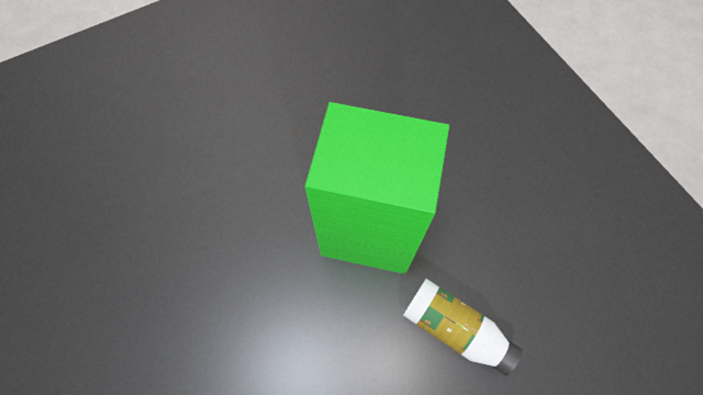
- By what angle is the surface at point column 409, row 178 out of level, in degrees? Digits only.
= 0
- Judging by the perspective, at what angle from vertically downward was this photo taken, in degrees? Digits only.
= 23
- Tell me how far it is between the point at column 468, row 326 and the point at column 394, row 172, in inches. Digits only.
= 7
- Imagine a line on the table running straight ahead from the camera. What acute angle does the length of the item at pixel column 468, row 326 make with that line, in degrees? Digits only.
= 56
